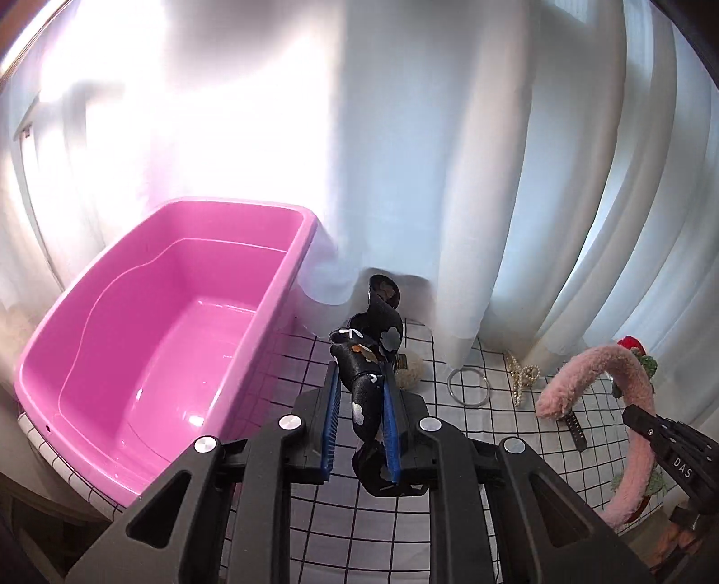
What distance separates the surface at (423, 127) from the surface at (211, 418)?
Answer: 36.8 cm
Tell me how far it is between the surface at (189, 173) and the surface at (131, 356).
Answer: 28.1 cm
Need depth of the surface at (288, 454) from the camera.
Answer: 6.6 cm
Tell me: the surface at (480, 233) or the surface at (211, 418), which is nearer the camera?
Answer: the surface at (211, 418)
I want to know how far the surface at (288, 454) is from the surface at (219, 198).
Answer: 37.5 cm
